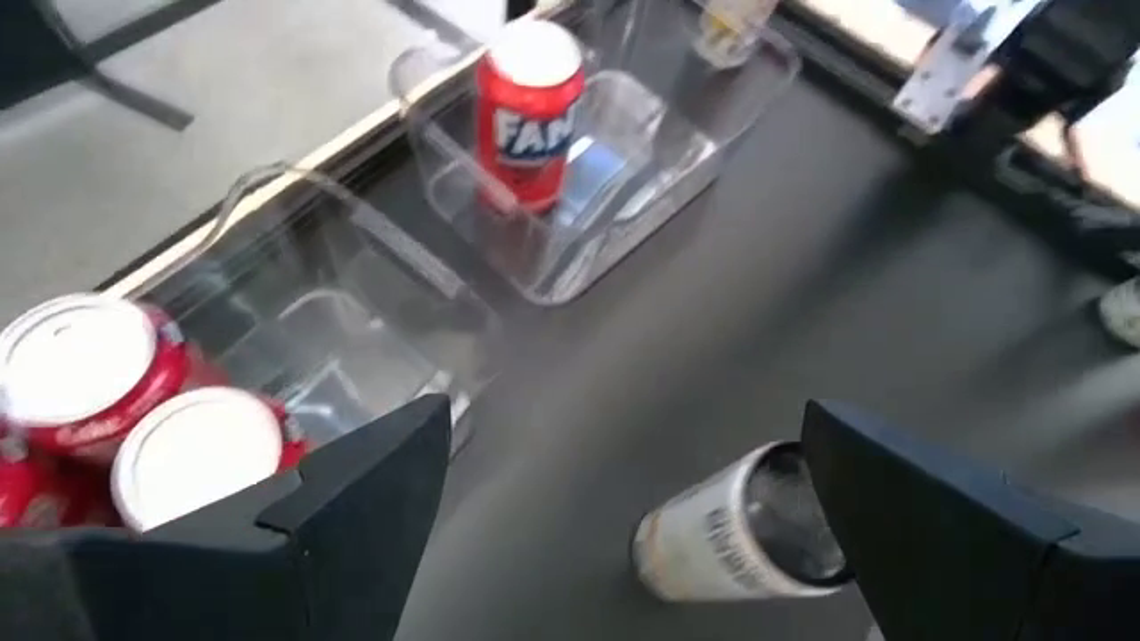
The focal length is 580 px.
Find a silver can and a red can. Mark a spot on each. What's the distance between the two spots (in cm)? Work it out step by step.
Silver can: at (734, 543), depth ≈ 21.6 cm
Red can: at (528, 73), depth ≈ 33.4 cm
Offset across the image ≈ 24.4 cm
Depth offset = 33.4 − 21.6 = 11.8 cm
Total distance = √(offset across the image² + depth offset²) = √(24.4² + 11.8²) = 27.1 cm
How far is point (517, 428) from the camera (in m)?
0.373
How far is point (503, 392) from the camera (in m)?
0.383
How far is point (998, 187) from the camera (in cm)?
53.8
